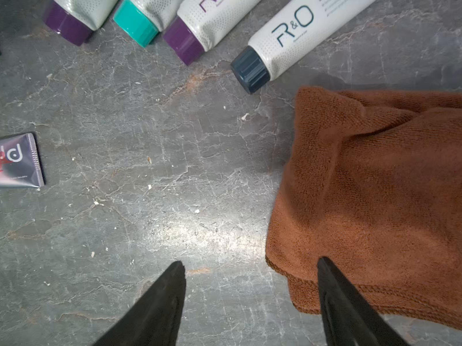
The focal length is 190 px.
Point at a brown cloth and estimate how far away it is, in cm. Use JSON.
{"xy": [404, 167], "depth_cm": 13.2}
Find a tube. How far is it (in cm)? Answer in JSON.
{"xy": [306, 20], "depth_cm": 13.2}
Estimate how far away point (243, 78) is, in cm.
14.0
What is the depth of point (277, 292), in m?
0.18
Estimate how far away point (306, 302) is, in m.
0.16
